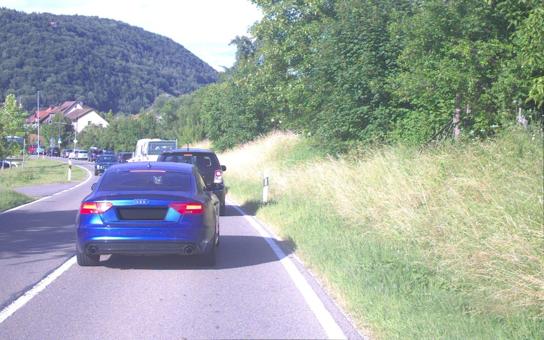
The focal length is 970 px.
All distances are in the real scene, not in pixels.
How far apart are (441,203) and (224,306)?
313 inches

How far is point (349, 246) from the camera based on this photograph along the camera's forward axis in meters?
13.7

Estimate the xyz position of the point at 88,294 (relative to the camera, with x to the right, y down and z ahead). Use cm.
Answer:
(-194, 136, 1040)

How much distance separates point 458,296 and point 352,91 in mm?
26428

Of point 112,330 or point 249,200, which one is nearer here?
point 112,330

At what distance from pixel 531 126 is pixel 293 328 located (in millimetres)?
11936

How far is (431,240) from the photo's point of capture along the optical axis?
1232 cm

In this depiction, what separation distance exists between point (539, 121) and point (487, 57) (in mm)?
1949

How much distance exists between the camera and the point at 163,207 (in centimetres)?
1192

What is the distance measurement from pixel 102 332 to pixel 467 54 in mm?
16562

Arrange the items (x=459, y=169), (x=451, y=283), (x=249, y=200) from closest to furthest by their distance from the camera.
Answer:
(x=451, y=283) → (x=459, y=169) → (x=249, y=200)

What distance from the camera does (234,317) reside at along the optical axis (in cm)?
913

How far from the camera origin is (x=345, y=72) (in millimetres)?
34827

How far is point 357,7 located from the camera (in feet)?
114

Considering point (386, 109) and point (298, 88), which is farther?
point (298, 88)

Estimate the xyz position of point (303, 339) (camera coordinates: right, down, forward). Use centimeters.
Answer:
(27, 142, 805)

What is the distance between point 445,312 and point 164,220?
4.42 metres

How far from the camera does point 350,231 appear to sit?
1654 centimetres

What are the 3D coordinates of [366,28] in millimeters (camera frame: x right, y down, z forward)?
(3398, -4821, 34163)

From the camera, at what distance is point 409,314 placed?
27.6 ft

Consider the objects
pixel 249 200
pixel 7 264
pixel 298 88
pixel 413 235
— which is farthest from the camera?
pixel 298 88

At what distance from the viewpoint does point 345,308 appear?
9596 mm

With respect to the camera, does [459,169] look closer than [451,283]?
No
